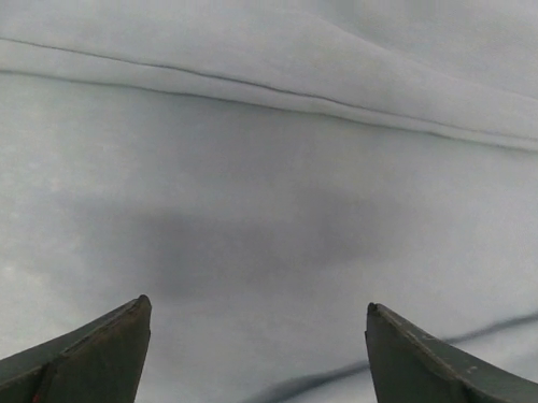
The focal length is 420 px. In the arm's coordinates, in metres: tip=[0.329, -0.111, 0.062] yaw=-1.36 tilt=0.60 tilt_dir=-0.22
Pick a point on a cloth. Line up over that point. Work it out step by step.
Cloth: pixel (410, 156)
Where the gripper would land: (231, 261)
Gap right in the picture ≈ 0.087 m
Gap up in the picture ≈ 0.047 m
Picture right, in the arm's axes = (cos(yaw), sin(yaw)) = (cos(-1.36), sin(-1.36)) = (0.209, -0.978)
Picture up, in the arm's axes = (-sin(yaw), cos(yaw)) = (0.978, 0.209)
Move = gap right · picture right + gap up · picture up = 0.087 · (0.209, -0.978) + 0.047 · (0.978, 0.209) = (0.064, -0.075) m
New position = tip + move = (0.329, -0.111) + (0.064, -0.075) = (0.393, -0.186) m
Length of the move = √(0.064² + (-0.075)²) = 0.099 m
Lined up before the move (within 0.02 m)? 0.099 ≥ 0.02, so no
